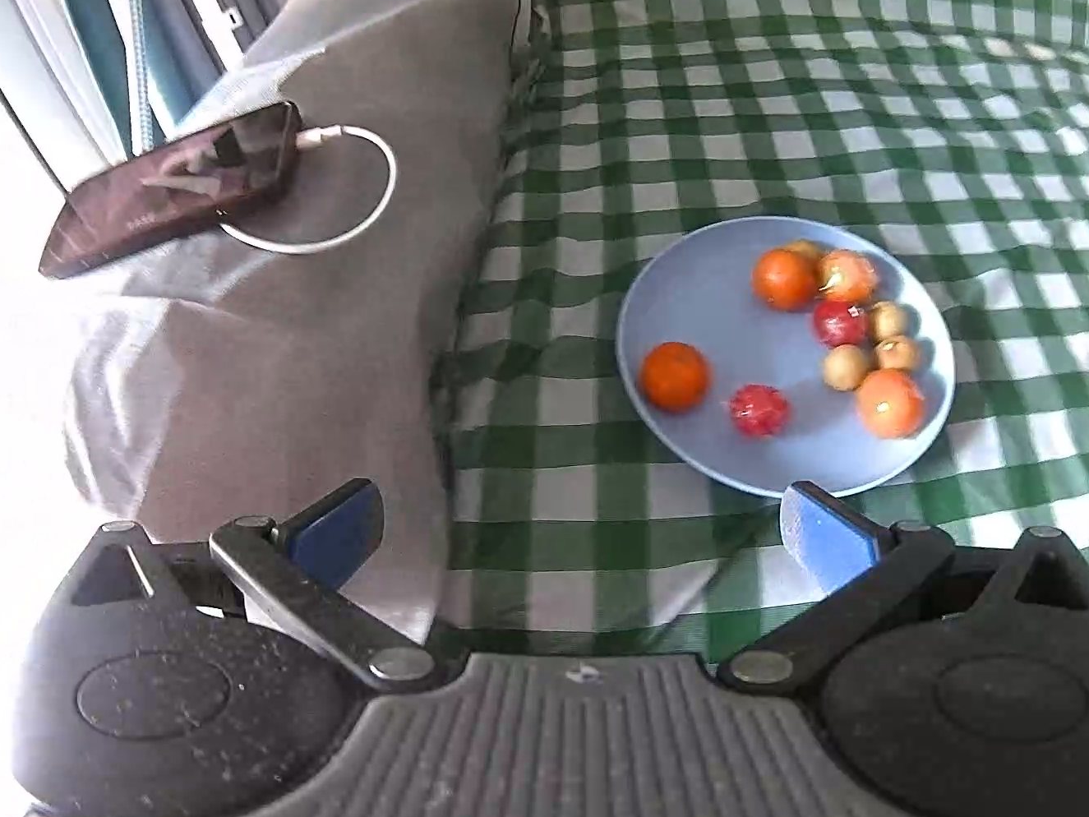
the depth at the orange at (674, 373), in centimeters? A rough figure will do. Just the number. Answer: 31
How far should the jaws open to grab the orange at (674, 373), in centimeters? A rough figure will do. Just the number. Answer: 4
When you look at this photo, can you tell me which of the two, the light blue bowl or the green checked cloth, is positioned farther away from the camera that took it? Answer: green checked cloth
I want to know how far the red fruit at (760, 411) is from the camera. Answer in centimeters. A rough figure will do. Just the number. Answer: 30
